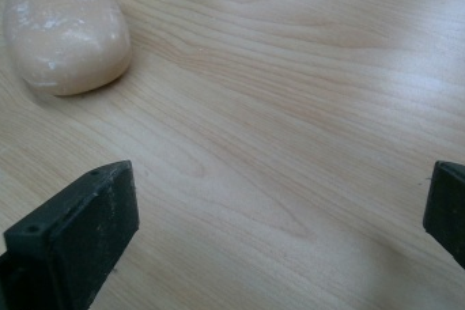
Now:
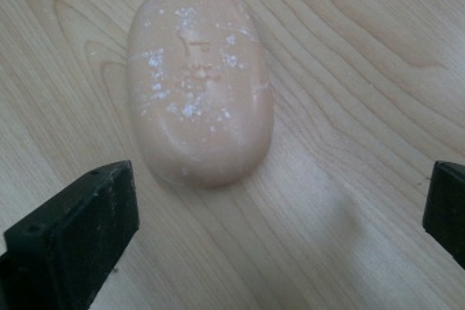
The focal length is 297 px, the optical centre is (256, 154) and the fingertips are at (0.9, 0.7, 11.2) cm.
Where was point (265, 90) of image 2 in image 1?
[118, 14]
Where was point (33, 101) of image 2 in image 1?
out of view
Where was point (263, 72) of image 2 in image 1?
[112, 3]
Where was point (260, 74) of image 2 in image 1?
[109, 3]
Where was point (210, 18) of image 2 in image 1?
out of view
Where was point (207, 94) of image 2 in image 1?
[64, 13]
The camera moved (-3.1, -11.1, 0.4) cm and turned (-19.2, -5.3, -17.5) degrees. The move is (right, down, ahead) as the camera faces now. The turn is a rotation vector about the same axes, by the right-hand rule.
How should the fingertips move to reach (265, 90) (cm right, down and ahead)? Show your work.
In image 1: (118, 14)
Lens distortion: small
Corrected for the turn = (118, 14) rotated by (19.2, 5.3, 17.5) degrees = (193, -172)
Parallax in y = -172 - 90 = -262 px
Pixels from centre = -172 - 154 = -326 px
Depth = (focal length * move down - pixels from centre * move ahead) / parallax = (297 * (-11.1) - (-326) * 0.4) / (-262) = (-3296.7 - (-130.4)) / (-262) = -3166.3 / (-262) = 12.1 cm
Right of the camera = (x - centre x) * depth / focal length = (265 - 256) * 12.1 / 297 = 0.4 cm
Down from the camera = (y - centre y) * depth / focal length = (90 - 154) * 12.1 / 297 = -2.6 cm
Offset = (right, down, depth) - fingertips = (0.4, -2.6, 12.1) - (0.9, 0.7, 11.2) = (-0.5, -3.3, 0.9) cm
Is that point where the fingertips would close? no
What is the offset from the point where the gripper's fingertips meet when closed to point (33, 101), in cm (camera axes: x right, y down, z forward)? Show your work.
In image 1: out of view, so can't triangulate
Depth ≈ 13.7 cm
Right of the camera = (x - centre x) * depth / focal length = (33 - 256) * 13.7 / 297 = -10.3 cm
Down from the camera = (y - centre y) * depth / focal length = (101 - 154) * 13.7 / 297 = -2.4 cm
Offset = (right, down, depth) - fingertips = (-10.3, -2.4, 13.7) - (0.9, 0.7, 11.2) = (-11.2, -3.1, 2.5) cm
Is that point where the fingertips would close? no
